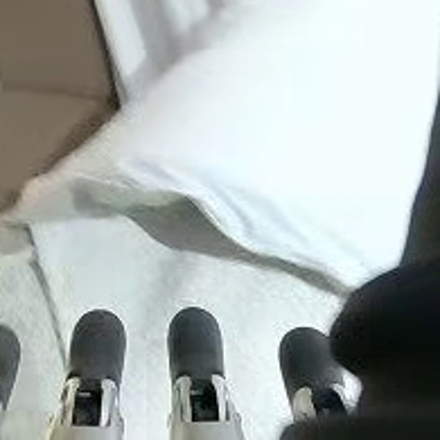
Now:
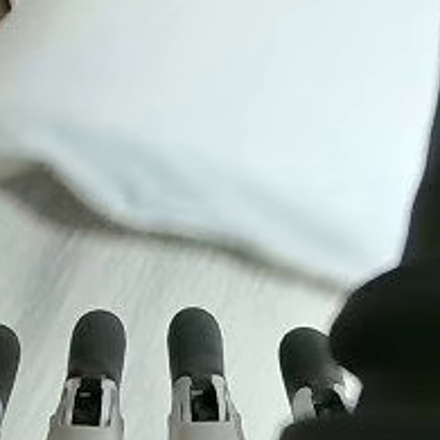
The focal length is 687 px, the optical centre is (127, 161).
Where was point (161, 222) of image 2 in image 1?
[269, 251]
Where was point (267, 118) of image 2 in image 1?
[347, 182]
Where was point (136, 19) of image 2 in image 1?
[252, 98]
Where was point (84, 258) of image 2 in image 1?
[196, 272]
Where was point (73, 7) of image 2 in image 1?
[205, 84]
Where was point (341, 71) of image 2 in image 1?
[395, 150]
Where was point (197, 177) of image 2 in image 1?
[300, 220]
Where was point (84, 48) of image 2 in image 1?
[217, 117]
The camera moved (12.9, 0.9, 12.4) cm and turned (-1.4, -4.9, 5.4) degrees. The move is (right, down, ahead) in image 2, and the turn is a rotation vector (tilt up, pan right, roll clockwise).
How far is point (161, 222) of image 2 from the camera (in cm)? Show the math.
Match in image 1: (269, 251)
Lens distortion: small
With the camera's turn undone = (269, 251) rotated by (1.4, 4.9, -5.4) degrees = (338, 219)
Shift in x = 338 - 161 = 177 px
Pixels from centre = 338 - 127 = 211 px
Depth = (focal length * move right - pixels from centre * move ahead) / shift = (687 * 12.9 - 211 * 12.4) / 177 = (8862.3 - 2616.4) / 177 = 6245.9 / 177 = 35.3 cm
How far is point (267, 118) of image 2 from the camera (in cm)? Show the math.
Match in image 1: (347, 182)
Lens distortion: small
With the camera's turn undone = (347, 182) rotated by (1.4, 4.9, -5.4) degrees = (414, 141)
Shift in x = 414 - 267 = 147 px
Pixels from centre = 414 - 127 = 287 px
Depth = (focal length * move right - pixels from centre * move ahead) / shift = (687 * 12.9 - 287 * 12.4) / 147 = (8862.3 - 3558.8) / 147 = 5303.5 / 147 = 36.1 cm
